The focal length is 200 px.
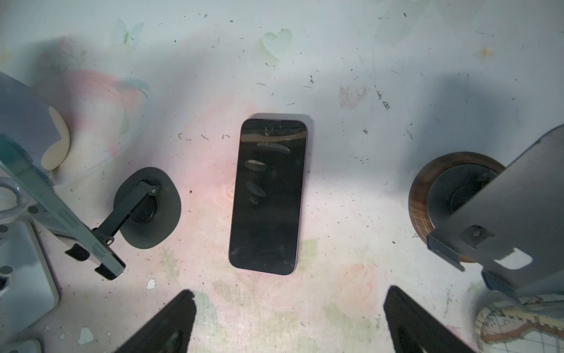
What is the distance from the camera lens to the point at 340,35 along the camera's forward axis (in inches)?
8.40

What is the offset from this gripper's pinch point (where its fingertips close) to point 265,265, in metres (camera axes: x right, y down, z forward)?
(-0.020, 0.026, 0.105)

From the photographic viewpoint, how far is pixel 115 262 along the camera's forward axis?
6.90 inches

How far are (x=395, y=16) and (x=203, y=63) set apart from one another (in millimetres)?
215

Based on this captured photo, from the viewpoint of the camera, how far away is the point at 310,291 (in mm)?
199

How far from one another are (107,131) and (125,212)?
0.11 metres

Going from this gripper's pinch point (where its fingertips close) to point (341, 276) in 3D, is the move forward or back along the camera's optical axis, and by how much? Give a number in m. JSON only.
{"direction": "forward", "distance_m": 0.101}

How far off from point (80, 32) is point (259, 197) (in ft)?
1.04

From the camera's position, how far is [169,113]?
0.23 meters

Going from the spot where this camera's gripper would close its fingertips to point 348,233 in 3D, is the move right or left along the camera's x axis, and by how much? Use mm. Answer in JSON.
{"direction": "right", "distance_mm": 63}

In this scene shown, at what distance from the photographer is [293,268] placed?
0.20 meters

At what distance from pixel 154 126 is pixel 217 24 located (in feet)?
0.44

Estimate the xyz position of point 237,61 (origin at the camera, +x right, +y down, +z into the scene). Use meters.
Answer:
(-0.056, -0.131, 0.227)

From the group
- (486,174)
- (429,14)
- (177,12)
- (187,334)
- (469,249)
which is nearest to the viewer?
(187,334)

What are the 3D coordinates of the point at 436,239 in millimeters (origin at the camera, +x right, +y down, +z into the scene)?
(111, 38, 148)

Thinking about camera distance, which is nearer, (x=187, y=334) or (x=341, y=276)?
(x=187, y=334)

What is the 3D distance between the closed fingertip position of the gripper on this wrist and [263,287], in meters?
0.12

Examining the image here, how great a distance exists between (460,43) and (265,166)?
225 millimetres

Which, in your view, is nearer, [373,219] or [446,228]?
[446,228]

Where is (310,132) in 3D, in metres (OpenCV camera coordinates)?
(0.025, -0.051, 0.210)

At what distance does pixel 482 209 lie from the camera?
129 mm

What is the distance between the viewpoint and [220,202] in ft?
0.71

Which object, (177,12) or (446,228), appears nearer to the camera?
(446,228)

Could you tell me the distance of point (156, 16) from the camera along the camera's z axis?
24.6cm

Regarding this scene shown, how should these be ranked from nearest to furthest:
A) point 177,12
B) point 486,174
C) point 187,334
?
point 187,334
point 486,174
point 177,12

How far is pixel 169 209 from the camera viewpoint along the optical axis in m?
0.23
